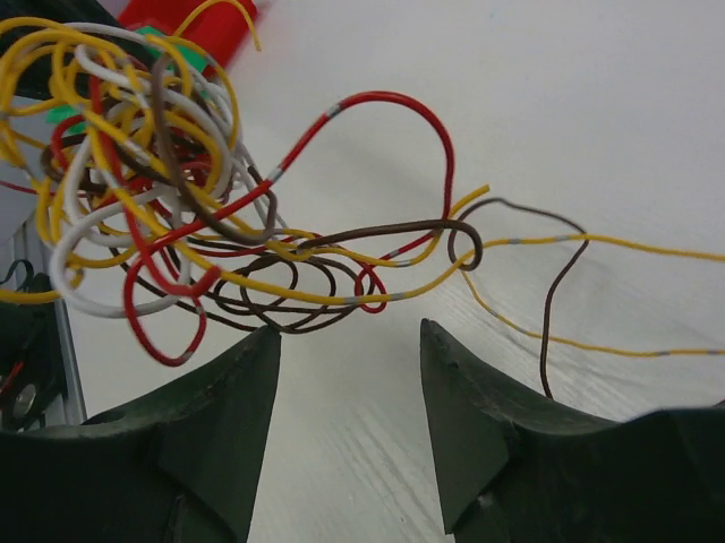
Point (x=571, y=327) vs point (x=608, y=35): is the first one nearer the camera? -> yes
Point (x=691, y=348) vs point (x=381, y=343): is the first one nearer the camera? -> yes
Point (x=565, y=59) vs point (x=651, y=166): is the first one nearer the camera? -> no
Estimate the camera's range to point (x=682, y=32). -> 21.4 centimetres
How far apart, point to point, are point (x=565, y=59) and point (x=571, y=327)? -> 15.7 centimetres
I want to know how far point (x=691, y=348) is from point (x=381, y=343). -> 12.9 centimetres
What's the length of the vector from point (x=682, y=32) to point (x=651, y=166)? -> 7.9 centimetres
